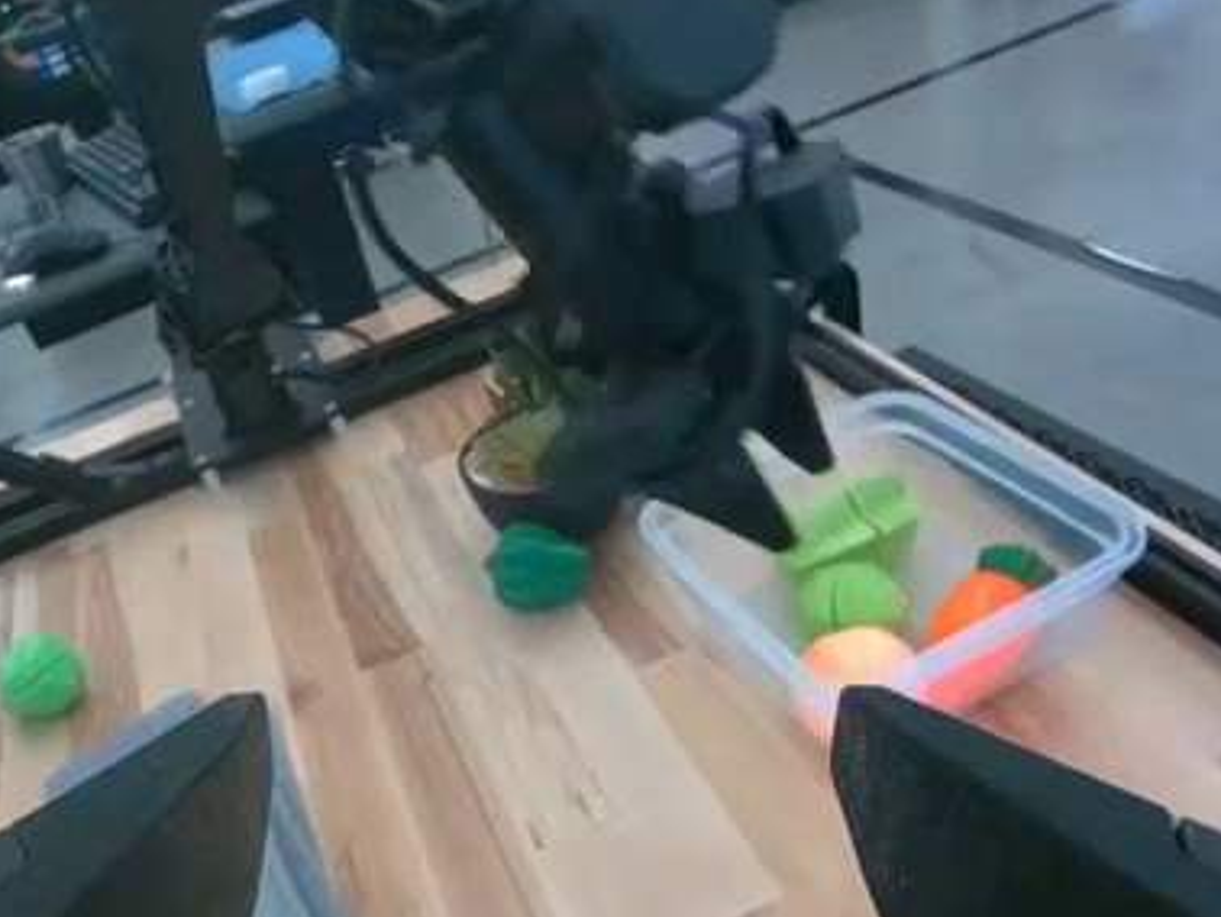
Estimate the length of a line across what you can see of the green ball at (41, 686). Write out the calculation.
Physical size ~ 5.0 cm
Edges: (41, 634), (41, 718)
Size in pixels = 718 - 634 = 84 px
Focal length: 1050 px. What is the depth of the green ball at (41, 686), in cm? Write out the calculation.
Distance from the camera = focal length * physical size / size in pixels = 1050 * 5.0 / 84 = 62.5 cm
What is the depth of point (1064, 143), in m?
2.813
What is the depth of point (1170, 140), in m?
2.670
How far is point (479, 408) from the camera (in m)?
0.796
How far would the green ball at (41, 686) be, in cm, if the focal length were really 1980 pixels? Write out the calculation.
Distance from the camera = focal length * physical size / size in pixels = 1980 * 5.0 / 84 = 117.9 cm
